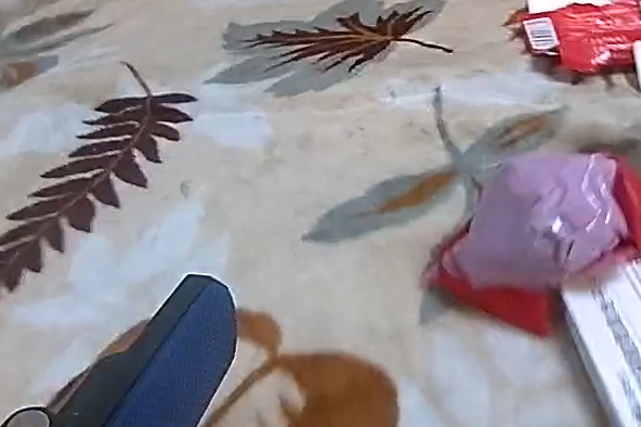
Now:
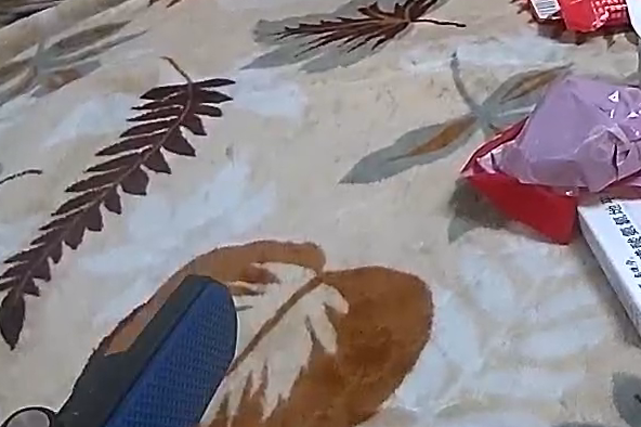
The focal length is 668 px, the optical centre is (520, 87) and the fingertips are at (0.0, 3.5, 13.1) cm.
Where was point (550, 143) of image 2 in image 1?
[539, 217]
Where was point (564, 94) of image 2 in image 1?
[557, 158]
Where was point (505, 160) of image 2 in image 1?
[486, 230]
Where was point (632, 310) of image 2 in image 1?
out of view
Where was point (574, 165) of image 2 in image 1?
[564, 246]
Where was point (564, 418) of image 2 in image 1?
out of view
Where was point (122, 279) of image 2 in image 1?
[58, 338]
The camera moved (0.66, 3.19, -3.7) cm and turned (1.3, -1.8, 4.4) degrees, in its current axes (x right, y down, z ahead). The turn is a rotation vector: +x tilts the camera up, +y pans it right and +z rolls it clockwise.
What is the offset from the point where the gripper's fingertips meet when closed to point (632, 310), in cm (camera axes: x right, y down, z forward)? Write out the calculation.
Match in image 1: out of view, so can't triangulate
Depth: about 21.6 cm
Right of the camera: about 3.8 cm
Down from the camera: about 7.6 cm
Offset = (right, down, depth) - fingertips = (3.8, 7.6, 21.6) - (0.0, 3.5, 13.1) = (3.8, 4.1, 8.5) cm
Between the fingers? no
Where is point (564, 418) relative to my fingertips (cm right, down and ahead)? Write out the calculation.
Match in image 1: out of view, so can't triangulate
Depth: about 18.7 cm
Right of the camera: about 1.4 cm
Down from the camera: about 10.2 cm
Offset = (right, down, depth) - fingertips = (1.4, 10.2, 18.7) - (0.0, 3.5, 13.1) = (1.4, 6.7, 5.6) cm
Between the fingers? no
